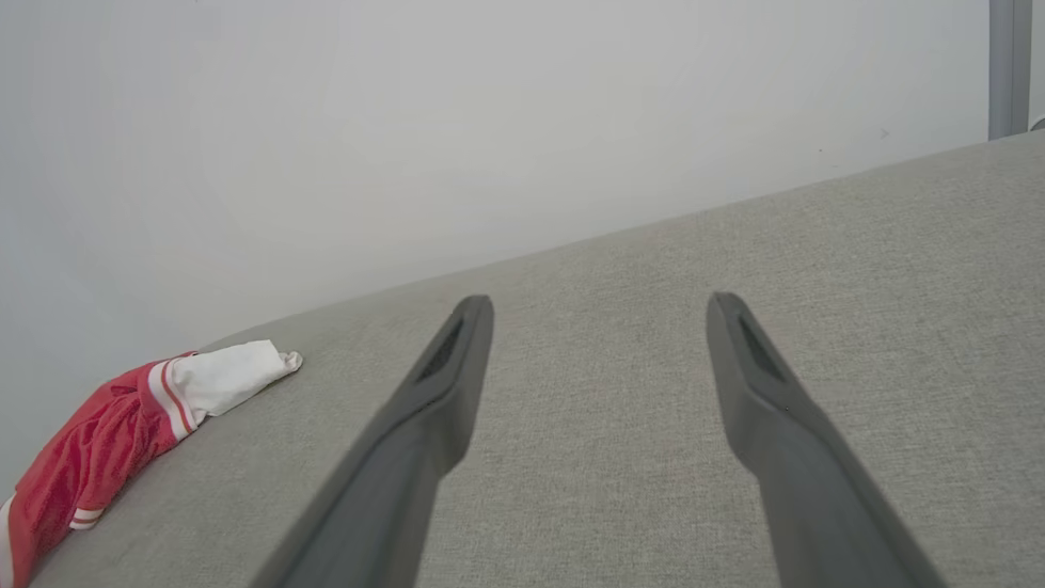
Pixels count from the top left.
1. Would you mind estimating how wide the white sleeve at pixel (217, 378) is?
I'd estimate 4.9 centimetres.
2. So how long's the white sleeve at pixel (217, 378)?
I'd say 8.4 centimetres.
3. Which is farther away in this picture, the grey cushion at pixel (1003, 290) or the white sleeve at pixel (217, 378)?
It's the white sleeve.
